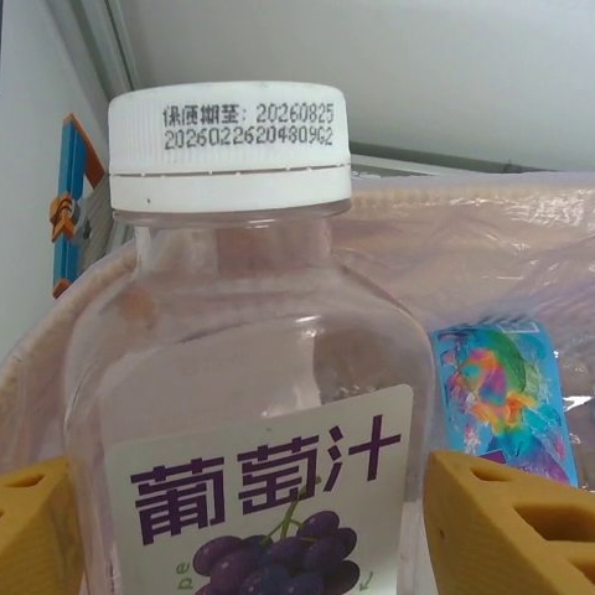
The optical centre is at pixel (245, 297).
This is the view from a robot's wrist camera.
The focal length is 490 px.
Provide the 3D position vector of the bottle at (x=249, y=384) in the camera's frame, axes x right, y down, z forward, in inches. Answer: [0.0, 0.5, 2.9]
